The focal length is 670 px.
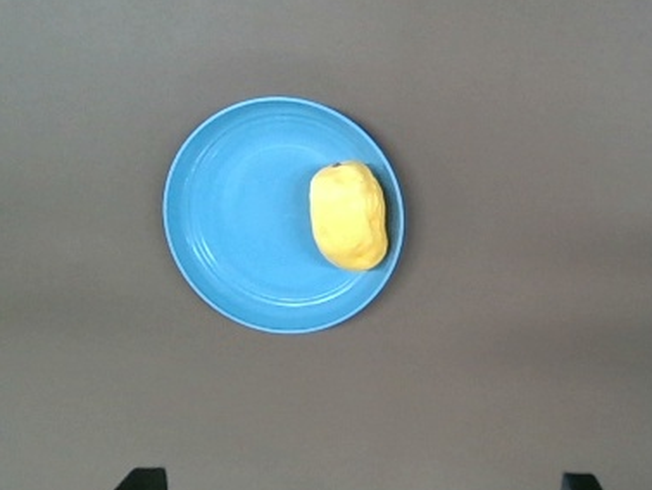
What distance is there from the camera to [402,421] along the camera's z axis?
1.977 ft

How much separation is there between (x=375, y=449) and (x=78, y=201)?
34.2 centimetres

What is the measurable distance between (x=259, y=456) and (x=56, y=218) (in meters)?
0.279

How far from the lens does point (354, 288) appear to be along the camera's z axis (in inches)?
22.26

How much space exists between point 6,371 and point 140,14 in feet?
1.142

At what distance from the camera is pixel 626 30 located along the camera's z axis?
498 mm

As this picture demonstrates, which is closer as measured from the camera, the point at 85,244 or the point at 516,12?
the point at 516,12

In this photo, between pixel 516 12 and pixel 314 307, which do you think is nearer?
pixel 516 12

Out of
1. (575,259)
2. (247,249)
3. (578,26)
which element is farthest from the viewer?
(247,249)

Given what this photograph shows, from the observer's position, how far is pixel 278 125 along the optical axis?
55.3 centimetres

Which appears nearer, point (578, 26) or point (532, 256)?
point (578, 26)

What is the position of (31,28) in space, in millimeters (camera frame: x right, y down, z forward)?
(-237, -177, 575)

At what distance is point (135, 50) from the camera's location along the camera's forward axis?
566 mm

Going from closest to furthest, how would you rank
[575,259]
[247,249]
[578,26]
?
[578,26], [575,259], [247,249]

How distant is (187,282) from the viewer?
60.5 cm

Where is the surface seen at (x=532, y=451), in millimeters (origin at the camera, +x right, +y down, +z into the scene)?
(187, 188, 588)

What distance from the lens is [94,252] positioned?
2.013ft

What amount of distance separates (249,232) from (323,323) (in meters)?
0.100

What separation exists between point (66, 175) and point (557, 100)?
1.371ft

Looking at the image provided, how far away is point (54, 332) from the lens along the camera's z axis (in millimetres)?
637

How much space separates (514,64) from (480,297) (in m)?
0.196

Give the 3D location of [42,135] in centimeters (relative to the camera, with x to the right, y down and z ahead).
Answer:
(-23.7, -9.2, 59.6)

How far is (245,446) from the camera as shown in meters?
0.634
